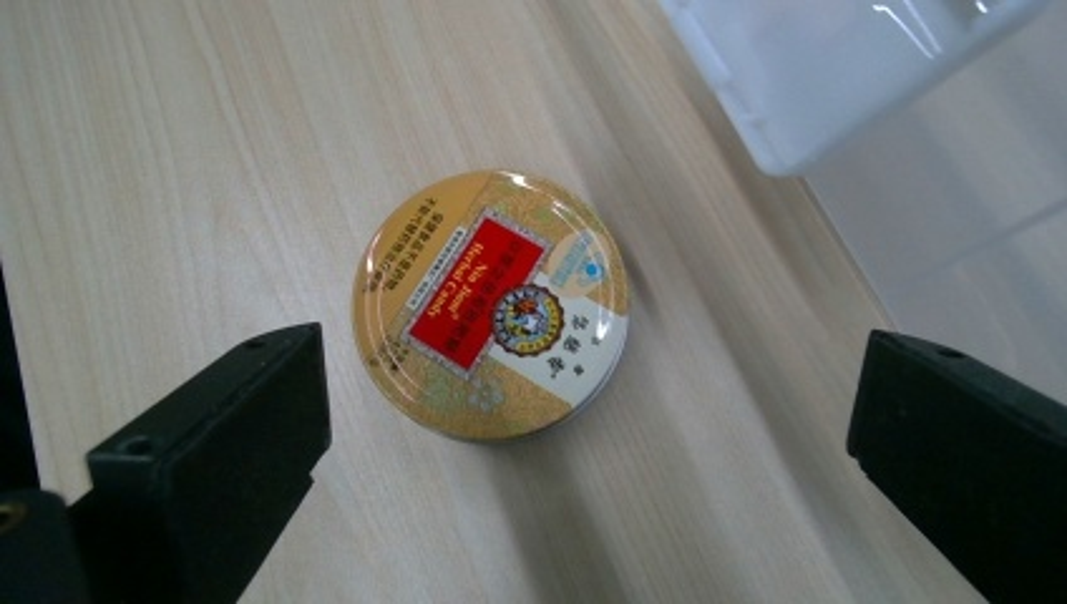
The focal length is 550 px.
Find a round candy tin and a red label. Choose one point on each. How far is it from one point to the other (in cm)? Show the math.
Round candy tin: pixel (491, 295), depth ≈ 13.8 cm
Red label: pixel (499, 257), depth ≈ 14.0 cm
Difference across the image ≈ 1.0 cm
Depth difference = 14.0 − 13.8 = 0.2 cm
Straight-line distance = √(difference across the image² + depth difference²) = √(1.0² + 0.2²) = 1.0 cm
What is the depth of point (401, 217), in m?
0.144
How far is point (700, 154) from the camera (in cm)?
17.1
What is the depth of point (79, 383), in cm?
16.2
